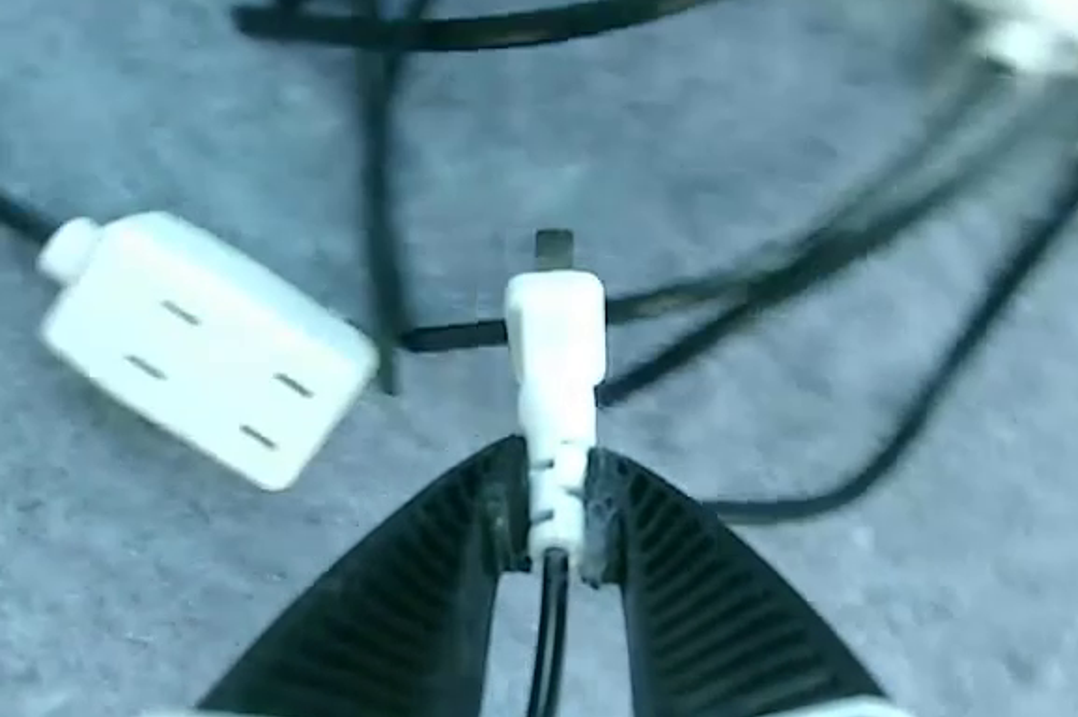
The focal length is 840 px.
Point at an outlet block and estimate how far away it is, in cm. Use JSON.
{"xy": [208, 346], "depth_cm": 14.6}
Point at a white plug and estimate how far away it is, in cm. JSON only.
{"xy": [555, 355], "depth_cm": 12.9}
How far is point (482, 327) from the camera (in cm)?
16.4
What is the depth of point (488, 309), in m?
0.165
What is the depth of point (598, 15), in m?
0.155
